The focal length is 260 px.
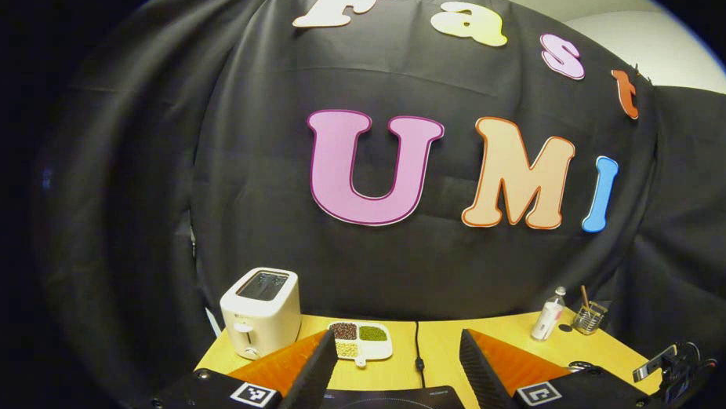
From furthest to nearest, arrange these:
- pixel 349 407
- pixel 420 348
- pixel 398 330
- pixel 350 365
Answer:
pixel 398 330 > pixel 420 348 > pixel 350 365 > pixel 349 407

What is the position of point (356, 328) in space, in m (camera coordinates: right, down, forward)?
(-0.025, 0.337, 0.538)

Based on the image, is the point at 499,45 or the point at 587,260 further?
the point at 587,260

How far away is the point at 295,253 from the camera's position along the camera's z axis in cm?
59.3

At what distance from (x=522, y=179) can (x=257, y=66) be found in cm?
76.9

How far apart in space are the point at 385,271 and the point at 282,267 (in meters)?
0.262

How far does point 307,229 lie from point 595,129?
0.938 meters

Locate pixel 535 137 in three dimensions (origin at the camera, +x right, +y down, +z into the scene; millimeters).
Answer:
(442, -211, 524)

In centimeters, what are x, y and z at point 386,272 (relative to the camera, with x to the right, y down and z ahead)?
(5.6, 19.1, 59.5)

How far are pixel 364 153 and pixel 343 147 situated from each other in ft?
0.166

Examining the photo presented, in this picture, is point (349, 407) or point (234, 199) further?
point (234, 199)

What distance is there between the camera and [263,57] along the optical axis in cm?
52.4

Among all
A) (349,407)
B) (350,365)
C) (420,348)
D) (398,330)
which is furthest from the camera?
(398,330)

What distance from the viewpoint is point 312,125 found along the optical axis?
1.795 ft

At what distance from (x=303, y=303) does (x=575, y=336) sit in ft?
2.675

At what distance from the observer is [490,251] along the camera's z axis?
578 millimetres

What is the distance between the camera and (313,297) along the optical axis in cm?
60.9

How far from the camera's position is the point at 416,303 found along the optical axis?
0.606m

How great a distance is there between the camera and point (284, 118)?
547 millimetres

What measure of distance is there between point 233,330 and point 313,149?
1.503ft

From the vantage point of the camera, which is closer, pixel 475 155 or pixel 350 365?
pixel 350 365

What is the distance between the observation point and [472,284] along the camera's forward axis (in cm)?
59.5

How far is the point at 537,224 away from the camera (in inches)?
21.90
